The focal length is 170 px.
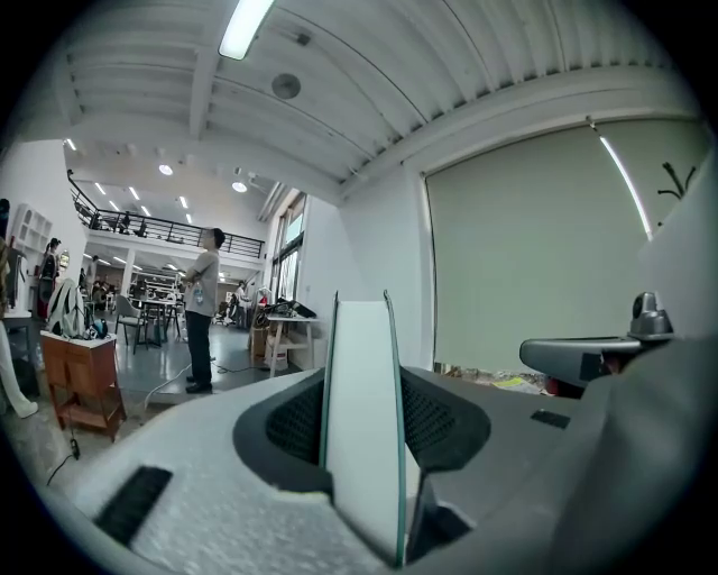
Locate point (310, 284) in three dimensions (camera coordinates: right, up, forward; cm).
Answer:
(-79.9, 3.9, 270.6)

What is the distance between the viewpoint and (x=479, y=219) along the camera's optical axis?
1.136 metres

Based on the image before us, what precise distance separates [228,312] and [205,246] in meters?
5.215

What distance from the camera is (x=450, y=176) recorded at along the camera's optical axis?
1331 mm

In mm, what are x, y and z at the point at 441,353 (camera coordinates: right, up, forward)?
(675, -543, 1256)

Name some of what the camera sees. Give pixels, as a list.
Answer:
- book [362, 414]

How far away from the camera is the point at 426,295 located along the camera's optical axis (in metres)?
1.288

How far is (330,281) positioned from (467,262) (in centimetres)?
163.0

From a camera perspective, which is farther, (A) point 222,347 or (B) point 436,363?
(A) point 222,347

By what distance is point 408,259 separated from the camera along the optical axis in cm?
137.0

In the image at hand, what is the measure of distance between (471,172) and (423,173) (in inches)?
19.87

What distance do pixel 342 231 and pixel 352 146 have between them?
1041 millimetres

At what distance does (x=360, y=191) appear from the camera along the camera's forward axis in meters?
2.007

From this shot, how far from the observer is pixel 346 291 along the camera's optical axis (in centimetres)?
196.2

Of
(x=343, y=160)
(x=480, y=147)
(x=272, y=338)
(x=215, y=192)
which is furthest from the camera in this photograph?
(x=215, y=192)

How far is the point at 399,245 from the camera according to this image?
145.9cm

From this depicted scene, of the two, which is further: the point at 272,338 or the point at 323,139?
the point at 272,338

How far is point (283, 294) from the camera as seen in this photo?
4.561 m
